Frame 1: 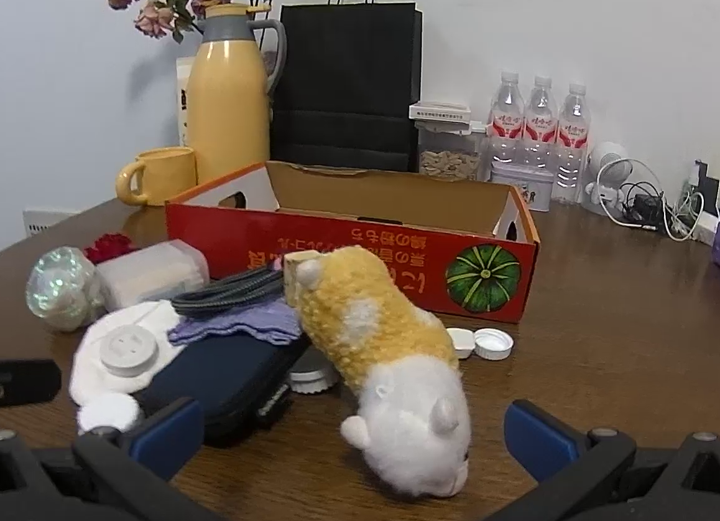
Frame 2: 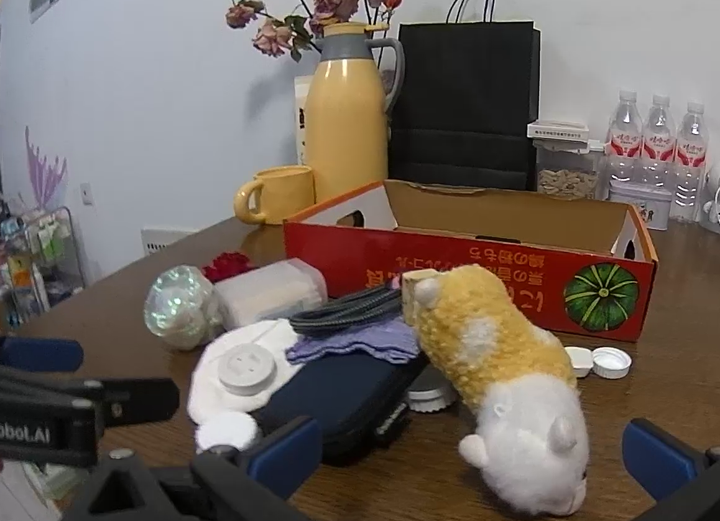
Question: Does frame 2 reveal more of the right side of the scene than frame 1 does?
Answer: no

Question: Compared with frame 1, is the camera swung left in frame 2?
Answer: yes

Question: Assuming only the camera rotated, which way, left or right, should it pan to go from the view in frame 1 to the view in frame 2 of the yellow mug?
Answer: left

